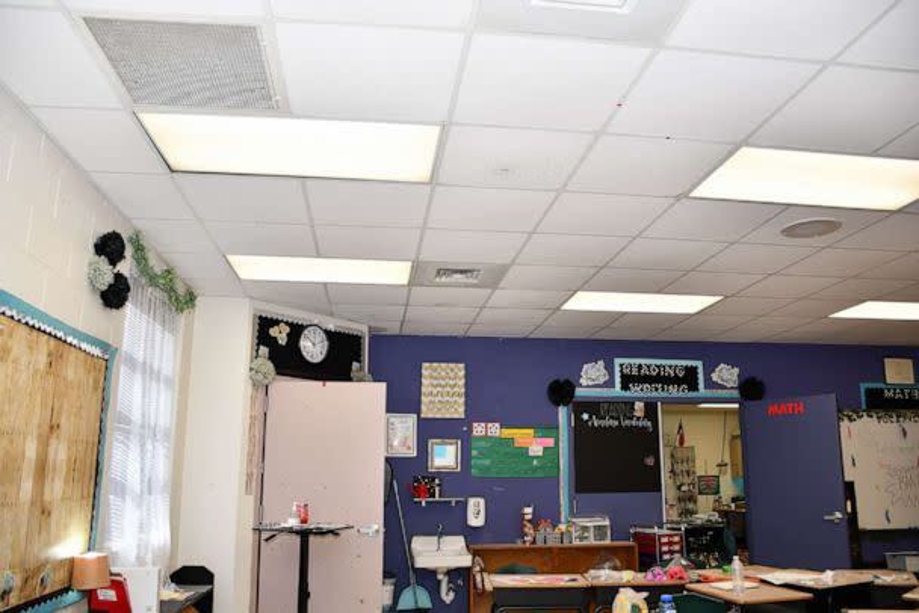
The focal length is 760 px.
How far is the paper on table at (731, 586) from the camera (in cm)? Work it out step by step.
Edges: (709, 585), (759, 585)
Actual size ≈ 34.6 cm
Size in pixels = 759 − 709 = 50 px
Distance = focal length × actual size ÷ size in pixels = 760 × 34.6 ÷ 50 = 525.9 cm
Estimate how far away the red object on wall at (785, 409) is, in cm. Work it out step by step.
Edges: (766, 410), (804, 407)
Actual size ≈ 39.8 cm
Size in pixels = √((804 − 766)² + (410 − 407)²) = 38 px
Distance = focal length × actual size ÷ size in pixels = 760 × 39.8 ÷ 38 = 796.0 cm
